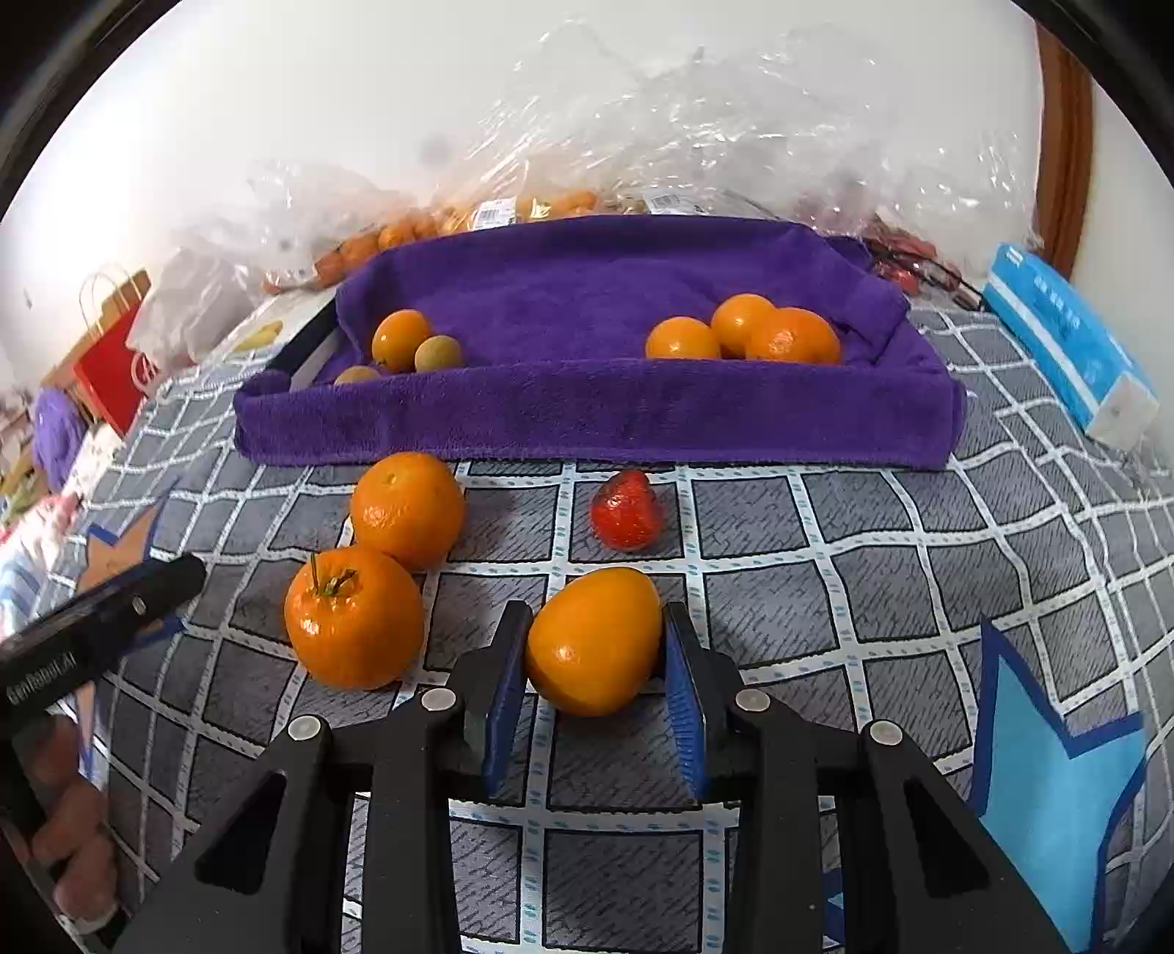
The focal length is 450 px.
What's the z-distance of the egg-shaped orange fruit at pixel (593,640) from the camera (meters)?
0.10 meters
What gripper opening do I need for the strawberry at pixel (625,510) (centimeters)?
2 centimeters
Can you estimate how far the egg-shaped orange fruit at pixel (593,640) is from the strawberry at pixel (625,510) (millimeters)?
44 millimeters
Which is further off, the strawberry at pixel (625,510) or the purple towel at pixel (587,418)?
the purple towel
